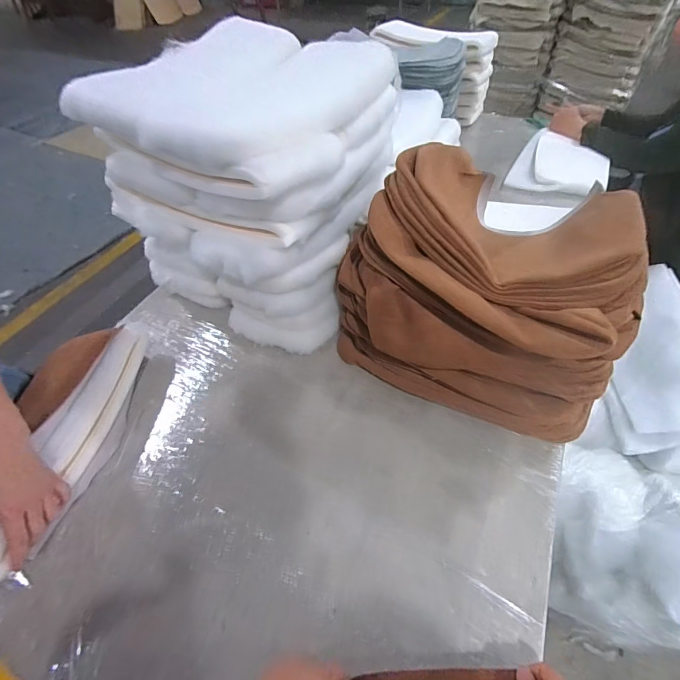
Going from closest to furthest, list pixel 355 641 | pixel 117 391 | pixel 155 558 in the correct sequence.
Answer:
1. pixel 355 641
2. pixel 155 558
3. pixel 117 391

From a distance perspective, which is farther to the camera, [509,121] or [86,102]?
[509,121]

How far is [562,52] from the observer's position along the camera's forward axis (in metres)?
1.940

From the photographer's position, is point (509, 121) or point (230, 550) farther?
point (509, 121)

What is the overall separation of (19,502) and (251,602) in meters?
0.352

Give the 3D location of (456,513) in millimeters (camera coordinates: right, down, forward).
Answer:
(191, 281, 639)

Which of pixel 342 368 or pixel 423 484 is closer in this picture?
pixel 423 484

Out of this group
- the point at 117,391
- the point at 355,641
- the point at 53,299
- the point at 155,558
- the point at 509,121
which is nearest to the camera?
the point at 355,641

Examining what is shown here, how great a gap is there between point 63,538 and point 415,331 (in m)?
0.664

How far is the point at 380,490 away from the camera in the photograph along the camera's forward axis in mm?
672

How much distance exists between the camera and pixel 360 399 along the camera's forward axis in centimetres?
79.2

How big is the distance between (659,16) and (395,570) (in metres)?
2.568

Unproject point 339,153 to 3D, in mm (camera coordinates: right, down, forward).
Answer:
(1, -307, 630)

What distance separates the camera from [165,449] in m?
0.764

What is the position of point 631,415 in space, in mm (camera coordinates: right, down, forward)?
(799, 206, 1042)

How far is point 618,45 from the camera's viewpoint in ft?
5.966

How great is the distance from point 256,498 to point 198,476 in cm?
12.0

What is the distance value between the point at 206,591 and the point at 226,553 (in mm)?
54

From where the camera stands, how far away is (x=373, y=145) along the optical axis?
757 mm

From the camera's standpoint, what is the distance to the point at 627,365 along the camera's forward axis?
107.5 centimetres

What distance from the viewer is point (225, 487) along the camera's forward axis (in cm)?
70.5

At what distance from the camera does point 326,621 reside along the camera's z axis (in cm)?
56.8

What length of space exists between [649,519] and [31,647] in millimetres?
1211
